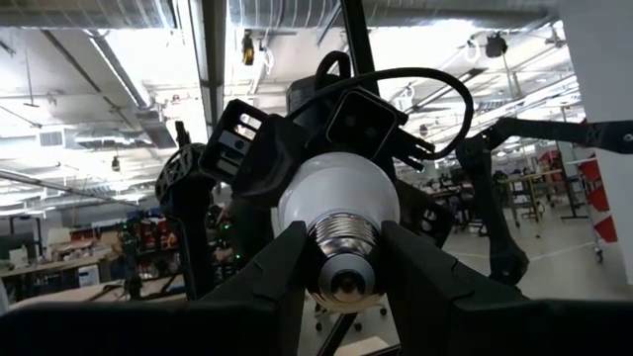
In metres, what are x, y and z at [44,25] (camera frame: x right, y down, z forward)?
(-1.894, -1.072, 2.189)

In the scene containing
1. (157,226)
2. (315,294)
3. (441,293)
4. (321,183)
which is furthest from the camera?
(157,226)

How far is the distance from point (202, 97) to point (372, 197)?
3.195 meters

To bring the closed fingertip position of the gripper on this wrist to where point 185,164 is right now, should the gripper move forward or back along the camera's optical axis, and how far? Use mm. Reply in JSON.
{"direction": "forward", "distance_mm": 391}

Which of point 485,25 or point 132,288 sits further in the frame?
point 485,25

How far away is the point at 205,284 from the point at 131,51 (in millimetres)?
3374

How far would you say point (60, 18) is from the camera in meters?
2.155

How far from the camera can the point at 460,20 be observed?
304.1 cm

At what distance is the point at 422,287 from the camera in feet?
0.234

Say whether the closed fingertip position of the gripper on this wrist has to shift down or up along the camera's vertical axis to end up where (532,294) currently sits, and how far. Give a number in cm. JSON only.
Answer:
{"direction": "down", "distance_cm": 104.9}

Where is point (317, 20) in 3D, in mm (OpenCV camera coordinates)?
(-5, -1353, 2692)

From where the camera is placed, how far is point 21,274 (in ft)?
10.804

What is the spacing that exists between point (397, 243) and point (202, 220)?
520 mm

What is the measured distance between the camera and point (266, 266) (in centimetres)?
7.2

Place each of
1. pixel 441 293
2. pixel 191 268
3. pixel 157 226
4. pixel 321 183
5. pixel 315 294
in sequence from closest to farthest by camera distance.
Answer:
pixel 441 293
pixel 315 294
pixel 321 183
pixel 191 268
pixel 157 226

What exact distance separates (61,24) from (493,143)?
2.823m

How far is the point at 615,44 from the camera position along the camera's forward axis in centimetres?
261.2

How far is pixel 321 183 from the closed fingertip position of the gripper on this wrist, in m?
0.021

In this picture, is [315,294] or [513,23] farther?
[513,23]

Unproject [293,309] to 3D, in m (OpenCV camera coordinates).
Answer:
(-0.006, 0.029, 0.073)

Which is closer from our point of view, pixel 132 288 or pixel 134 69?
pixel 132 288

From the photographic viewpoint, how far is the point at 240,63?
3635mm

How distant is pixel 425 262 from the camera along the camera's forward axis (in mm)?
74

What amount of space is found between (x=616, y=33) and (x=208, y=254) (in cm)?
358.7

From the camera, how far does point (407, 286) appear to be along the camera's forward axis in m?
0.080

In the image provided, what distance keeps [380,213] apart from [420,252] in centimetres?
3.3

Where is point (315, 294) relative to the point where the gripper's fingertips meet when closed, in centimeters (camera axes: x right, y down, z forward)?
(-1.1, 1.3, -2.0)
